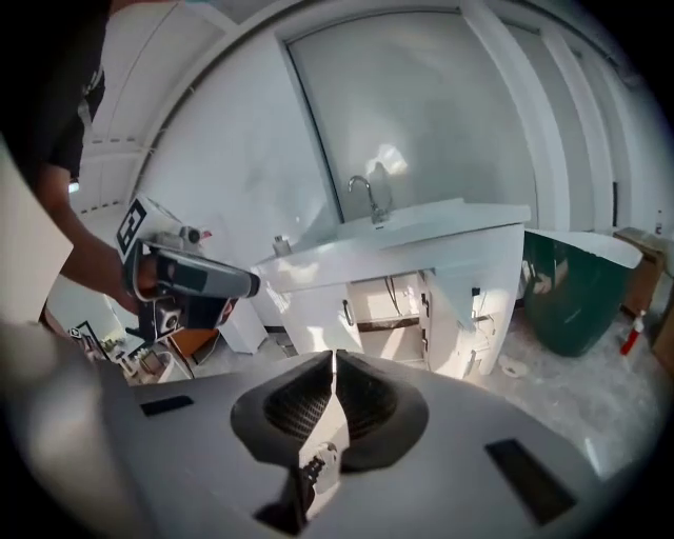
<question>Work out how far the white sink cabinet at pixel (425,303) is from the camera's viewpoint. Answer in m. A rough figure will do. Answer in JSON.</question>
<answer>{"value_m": 0.51}</answer>
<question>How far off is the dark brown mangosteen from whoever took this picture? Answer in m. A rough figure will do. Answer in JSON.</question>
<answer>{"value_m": null}</answer>
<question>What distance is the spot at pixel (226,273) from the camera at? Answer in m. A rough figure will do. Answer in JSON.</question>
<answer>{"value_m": 0.13}</answer>
